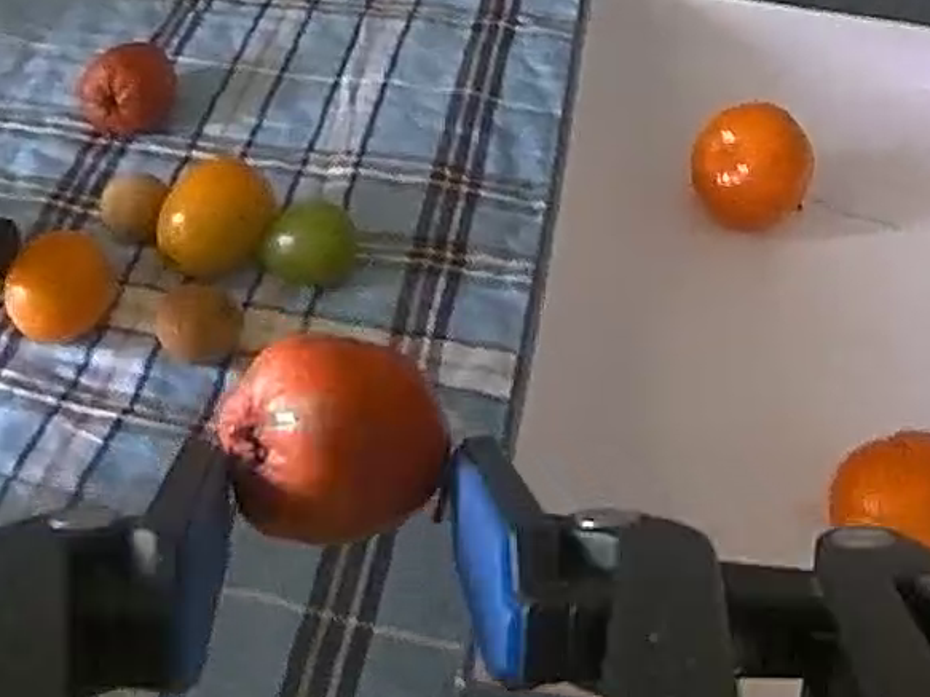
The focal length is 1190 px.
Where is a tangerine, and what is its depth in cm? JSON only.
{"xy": [752, 168], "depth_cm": 34.5}
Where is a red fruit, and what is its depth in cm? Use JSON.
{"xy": [334, 434], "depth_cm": 13.1}
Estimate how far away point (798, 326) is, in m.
0.332
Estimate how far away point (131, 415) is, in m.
0.327
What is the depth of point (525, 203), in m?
0.388
